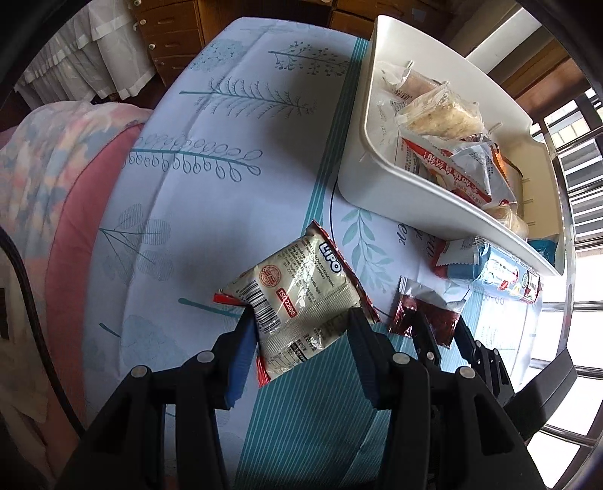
Measured from the camera, is the cream Lipo snack packet at x=297, y=297 farther than the pale rice cracker bar at x=439, y=114?
A. No
B. Yes
A
Where along the depth axis is the spot at x=299, y=222, counting from the camera?
A. 197 millimetres
B. 399 millimetres
A
what is distance of the spot at x=388, y=176 to the camera
A. 125 millimetres
B. 198 millimetres
A
Report the point-to-point distance between the cream Lipo snack packet at x=297, y=297 and the pale rice cracker bar at x=439, y=114.
A. 282 millimetres
B. 179 millimetres
B
